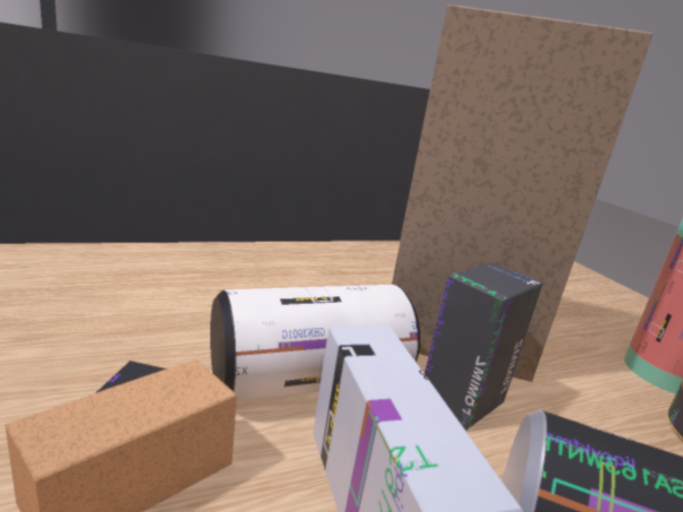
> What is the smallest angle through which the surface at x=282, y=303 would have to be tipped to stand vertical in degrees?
74
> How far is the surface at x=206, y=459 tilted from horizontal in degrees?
90
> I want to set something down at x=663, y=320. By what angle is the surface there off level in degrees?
90
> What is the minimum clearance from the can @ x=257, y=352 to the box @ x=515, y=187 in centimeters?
1
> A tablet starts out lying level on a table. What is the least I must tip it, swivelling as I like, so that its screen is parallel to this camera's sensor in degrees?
69
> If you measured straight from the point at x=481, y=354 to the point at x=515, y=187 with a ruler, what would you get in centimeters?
11
